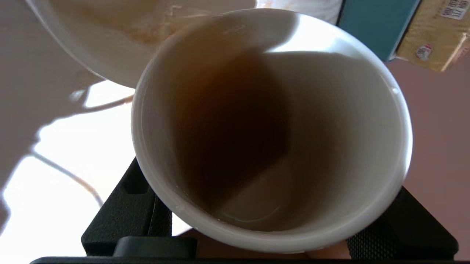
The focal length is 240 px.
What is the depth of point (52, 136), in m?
0.184
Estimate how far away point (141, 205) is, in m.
0.064
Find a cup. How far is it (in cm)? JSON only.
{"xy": [271, 125], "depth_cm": 11.6}
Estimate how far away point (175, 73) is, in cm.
7.5
